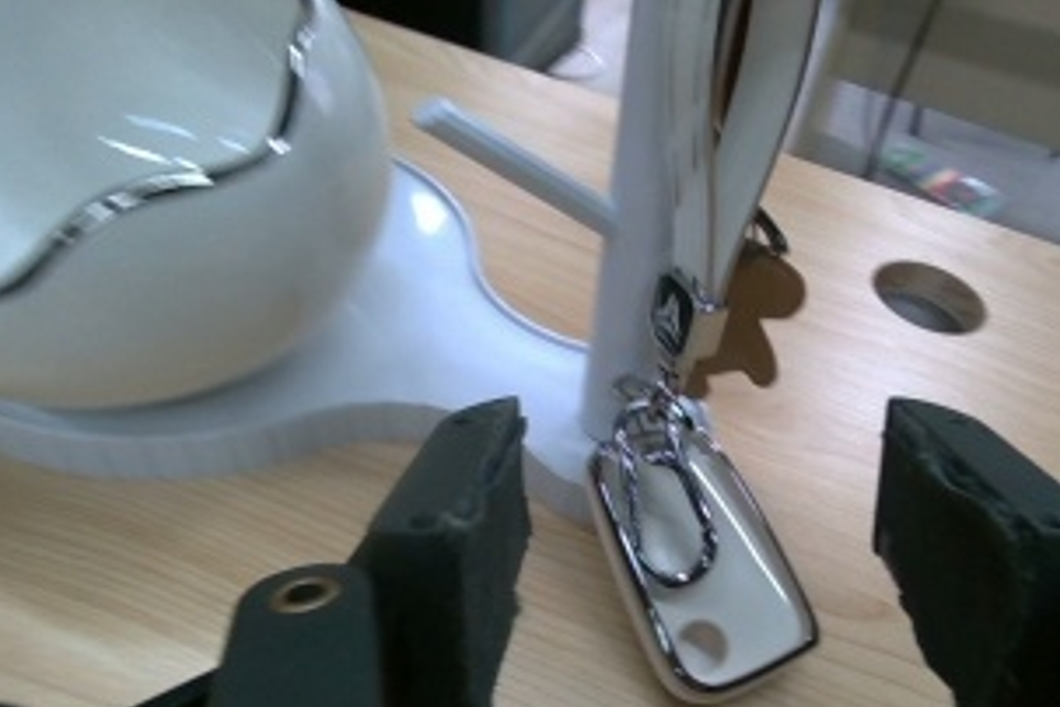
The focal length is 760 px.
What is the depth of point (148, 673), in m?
0.167
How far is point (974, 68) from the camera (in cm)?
125.7
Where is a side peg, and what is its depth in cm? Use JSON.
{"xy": [505, 162], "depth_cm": 14.7}
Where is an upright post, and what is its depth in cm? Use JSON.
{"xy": [655, 208], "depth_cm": 16.5}
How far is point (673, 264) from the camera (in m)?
0.163
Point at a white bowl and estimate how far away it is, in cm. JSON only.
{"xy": [96, 155], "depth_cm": 21.5}
